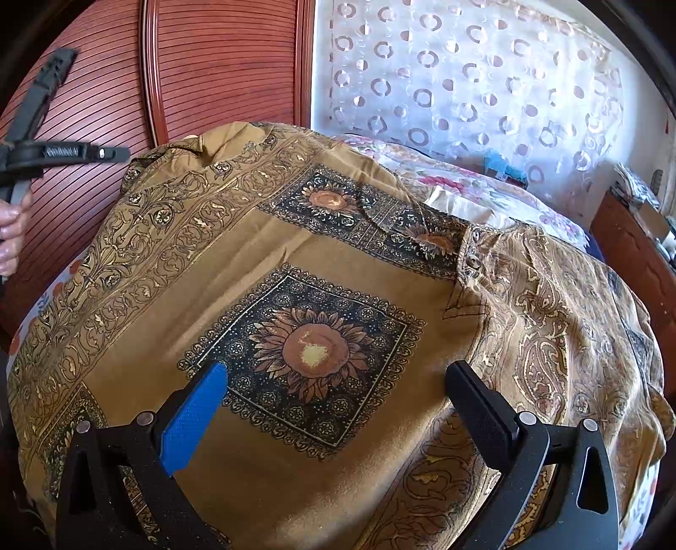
Where in the image do you see a brown-gold shirt, and how far from the camera (in meters)? If something is missing from the image, reply "null". column 253, row 270, 0.190 m
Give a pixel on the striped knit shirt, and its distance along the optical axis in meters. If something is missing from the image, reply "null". null
quick check: the spot at column 377, row 147 or the spot at column 172, row 129 closer to cam? The spot at column 172, row 129.
